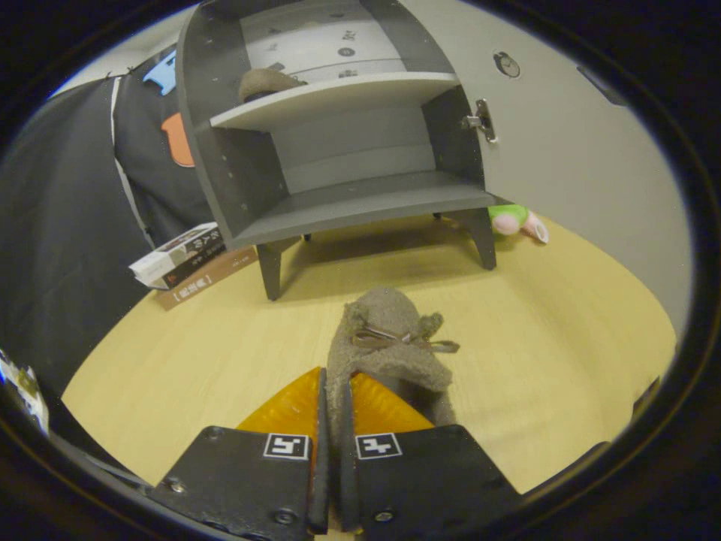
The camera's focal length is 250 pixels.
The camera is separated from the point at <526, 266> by 11.7in.
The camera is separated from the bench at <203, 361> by 9.0in.
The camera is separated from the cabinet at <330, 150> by 16.9in.
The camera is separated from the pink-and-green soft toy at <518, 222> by 11.7in.
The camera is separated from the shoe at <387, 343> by 6.0in.
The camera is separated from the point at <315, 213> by 11.1in.
